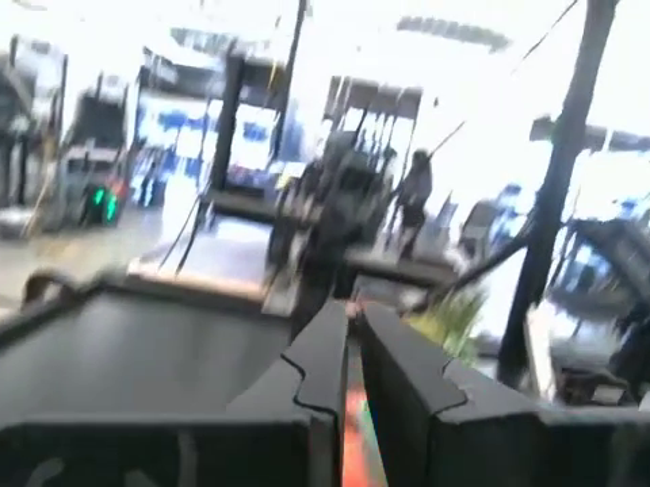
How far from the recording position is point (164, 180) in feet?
16.79

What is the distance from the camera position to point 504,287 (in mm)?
782

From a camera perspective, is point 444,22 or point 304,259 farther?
point 444,22

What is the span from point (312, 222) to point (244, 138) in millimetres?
759

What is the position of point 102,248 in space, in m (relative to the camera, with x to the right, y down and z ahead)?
(-2.075, 0.044, 4.018)

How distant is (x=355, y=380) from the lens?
1.908 ft

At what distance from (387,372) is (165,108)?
5.41 metres

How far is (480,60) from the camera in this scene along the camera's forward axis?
3.77 m

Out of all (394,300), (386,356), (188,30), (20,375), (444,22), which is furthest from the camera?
(188,30)

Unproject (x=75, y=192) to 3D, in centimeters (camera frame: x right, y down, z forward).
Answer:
(-260.5, -52.9, 449.1)

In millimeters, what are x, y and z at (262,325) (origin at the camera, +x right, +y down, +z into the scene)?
(-103, 133, 708)

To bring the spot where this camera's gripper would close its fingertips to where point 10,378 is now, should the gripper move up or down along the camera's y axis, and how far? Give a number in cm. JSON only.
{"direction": "down", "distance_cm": 12.0}

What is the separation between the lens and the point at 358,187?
0.57m

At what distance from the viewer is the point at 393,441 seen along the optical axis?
0.260 feet

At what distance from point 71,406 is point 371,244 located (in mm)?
372

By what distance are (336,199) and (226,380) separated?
0.843 ft

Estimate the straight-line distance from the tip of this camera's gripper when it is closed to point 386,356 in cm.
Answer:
2.8

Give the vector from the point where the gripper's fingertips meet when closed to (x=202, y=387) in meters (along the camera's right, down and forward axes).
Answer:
(-0.147, 0.144, 0.383)

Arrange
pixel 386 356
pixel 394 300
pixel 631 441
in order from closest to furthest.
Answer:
pixel 631 441 < pixel 386 356 < pixel 394 300

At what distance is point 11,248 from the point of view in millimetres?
3505

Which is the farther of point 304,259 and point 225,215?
point 225,215

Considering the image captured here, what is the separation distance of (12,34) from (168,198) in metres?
2.12

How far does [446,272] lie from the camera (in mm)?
1113

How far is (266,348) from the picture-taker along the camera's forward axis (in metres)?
0.62

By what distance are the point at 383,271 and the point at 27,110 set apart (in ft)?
14.07

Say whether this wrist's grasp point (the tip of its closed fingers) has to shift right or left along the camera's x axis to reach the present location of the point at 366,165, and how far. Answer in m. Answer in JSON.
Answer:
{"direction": "right", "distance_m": 0.046}

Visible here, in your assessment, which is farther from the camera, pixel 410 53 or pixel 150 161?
pixel 150 161
